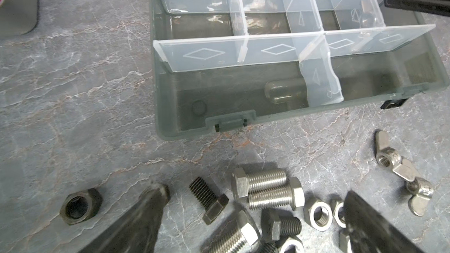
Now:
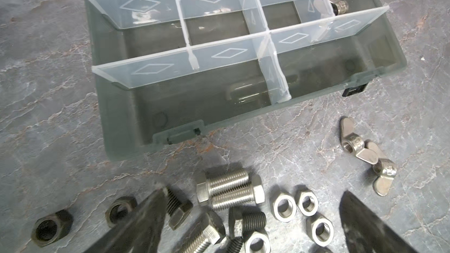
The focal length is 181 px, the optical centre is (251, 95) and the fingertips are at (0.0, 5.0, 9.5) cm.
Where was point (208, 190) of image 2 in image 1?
[247, 186]
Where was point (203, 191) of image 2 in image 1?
[243, 186]
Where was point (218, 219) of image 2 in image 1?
[251, 219]
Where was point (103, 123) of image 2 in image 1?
[155, 101]
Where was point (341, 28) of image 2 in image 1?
[384, 41]
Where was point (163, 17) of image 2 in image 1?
[214, 7]
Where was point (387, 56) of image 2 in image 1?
[427, 75]
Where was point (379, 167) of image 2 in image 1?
[415, 185]
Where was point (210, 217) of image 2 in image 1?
[247, 215]
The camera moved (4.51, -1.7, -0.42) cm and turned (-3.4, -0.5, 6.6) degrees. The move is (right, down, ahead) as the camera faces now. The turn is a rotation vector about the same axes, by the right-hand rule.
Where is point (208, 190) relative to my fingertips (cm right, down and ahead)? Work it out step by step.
In image 1: (247, 186)
Lens distortion: small
Without the rotation = (247, 186) rotated by (3.4, 0.5, -6.6) degrees = (258, 173)
Shift in x = 258 − 208 = 50 px
Pixels from centre = 258 − 251 = 7 px
Depth = (focal length × move right − pixels from centre × move ahead) ÷ shift = (181 × 4.51 − 7 × (-0.42)) ÷ 50 = (816.31 − (-2.94)) ÷ 50 = 819.25 ÷ 50 = 16.4 cm
Right of the camera ≈ -3.9 cm
Down from the camera ≈ 8.1 cm
From the fingertips = (right, down, depth) − fingertips = (-3.9, 8.1, 16.4) − (0.0, 5.0, 9.5) = (-3.9, 3.1, 6.9) cm
Between the fingers? no
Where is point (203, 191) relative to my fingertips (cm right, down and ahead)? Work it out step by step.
In image 1: (243, 186)
Lens distortion: small
Without the rotation = (243, 186) rotated by (3.4, 0.5, -6.6) degrees = (254, 173)
Shift in x = 254 − 203 = 51 px
Pixels from centre = 254 − 251 = 3 px
Depth = (focal length × move right − pixels from centre × move ahead) ÷ shift = (181 × 4.51 − 3 × (-0.42)) ÷ 51 = (816.31 − (-1.26)) ÷ 51 = 817.57 ÷ 51 = 16.0 cm
Right of the camera ≈ -4.2 cm
Down from the camera ≈ 7.9 cm
From the fingertips = (right, down, depth) − fingertips = (-4.2, 7.9, 16.0) − (0.0, 5.0, 9.5) = (-4.2, 2.9, 6.5) cm
Between the fingers? no
